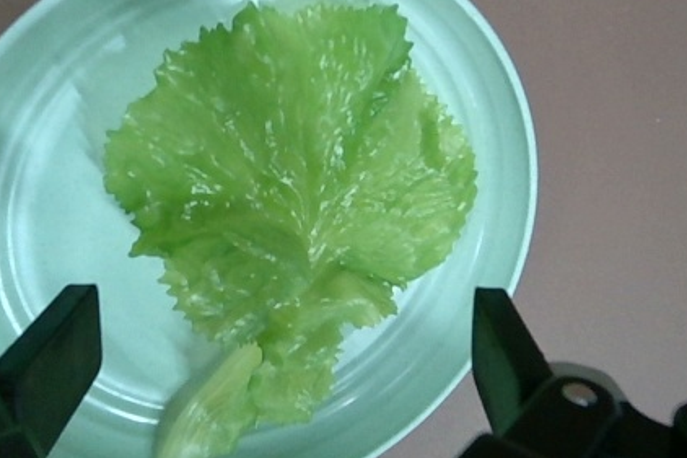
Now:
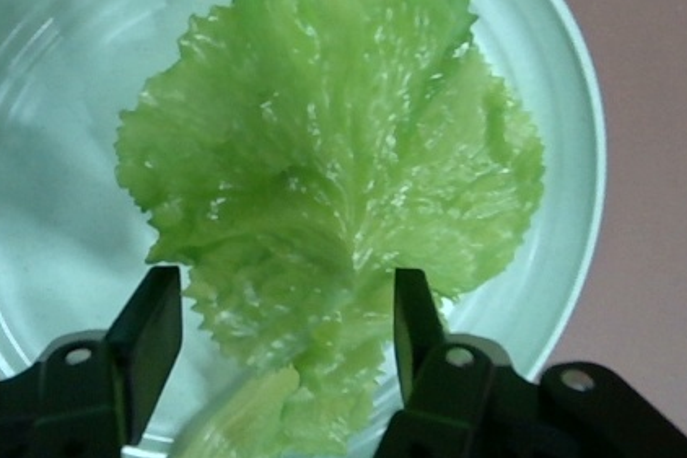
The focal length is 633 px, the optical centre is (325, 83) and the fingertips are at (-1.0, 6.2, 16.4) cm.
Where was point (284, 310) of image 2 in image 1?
[246, 294]
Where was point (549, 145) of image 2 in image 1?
[487, 151]
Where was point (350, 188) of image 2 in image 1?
[304, 191]
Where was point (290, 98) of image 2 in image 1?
[250, 116]
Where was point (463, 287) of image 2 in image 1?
[406, 276]
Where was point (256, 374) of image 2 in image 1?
[226, 350]
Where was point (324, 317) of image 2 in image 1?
[285, 302]
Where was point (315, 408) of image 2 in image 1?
[282, 382]
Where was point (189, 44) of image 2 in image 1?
[164, 74]
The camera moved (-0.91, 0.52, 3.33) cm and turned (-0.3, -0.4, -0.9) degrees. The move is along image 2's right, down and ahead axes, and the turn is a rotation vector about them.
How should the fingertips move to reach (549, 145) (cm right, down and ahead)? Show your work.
Match in image 1: (487, 151)
Lens distortion: small
Corrected for the turn = (487, 151) rotated by (0.3, 0.4, 0.9) degrees = (491, 150)
Disparity in x = 491 - 549 = -58 px
Pixels from centre = 491 - 325 = 166 px
Depth = (focal length * move right - pixels from centre * move ahead) / disparity = (633 * (-0.91) - 166 * 3.33) / (-58) = (-576.03 - 552.78) / (-58) = -1128.81 / (-58) = 19.5 cm
Right of the camera = (x - centre x) * depth / focal length = (549 - 325) * 19.5 / 633 = 6.9 cm
Down from the camera = (y - centre y) * depth / focal length = (145 - 83) * 19.5 / 633 = 1.9 cm
From the fingertips = (right, down, depth) - fingertips = (6.9, 1.9, 19.5) - (-1.0, 6.2, 16.4) = (7.9, -4.3, 3.1) cm
Would closing now pinch that exact spot? no
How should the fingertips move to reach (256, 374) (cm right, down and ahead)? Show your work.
Match in image 1: (226, 350)
Lens distortion: small
Corrected for the turn = (226, 350) rotated by (0.3, 0.4, 0.9) degrees = (227, 344)
Disparity in y = 344 - 374 = -30 px
Pixels from centre = 344 - 83 = 261 px
Depth = (focal length * move down - pixels from centre * move ahead) / disparity = (633 * 0.52 - 261 * 3.33) / (-30) = (329.16 - 869.13) / (-30) = -539.97 / (-30) = 18.0 cm
Right of the camera = (x - centre x) * depth / focal length = (256 - 325) * 18.0 / 633 = -2.0 cm
Down from the camera = (y - centre y) * depth / focal length = (374 - 83) * 18.0 / 633 = 8.3 cm
From the fingertips = (right, down, depth) - fingertips = (-2.0, 8.3, 18.0) - (-1.0, 6.2, 16.4) = (-1.0, 2.1, 1.6) cm
Would closing now pinch that exact spot? no
